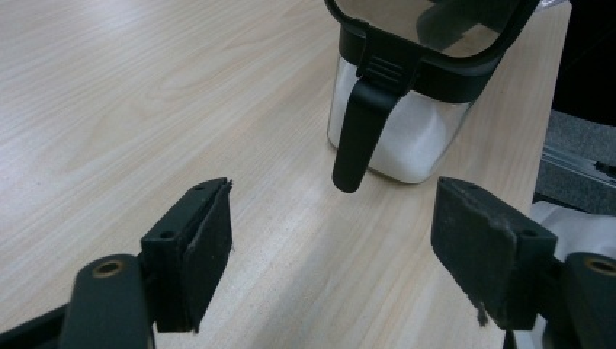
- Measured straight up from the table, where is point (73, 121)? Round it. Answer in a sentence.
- Measured up from the table, point (73, 121) is at 0 inches.
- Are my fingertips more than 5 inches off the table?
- Nope
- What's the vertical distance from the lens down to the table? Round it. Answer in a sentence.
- The camera is 6 inches above the table.
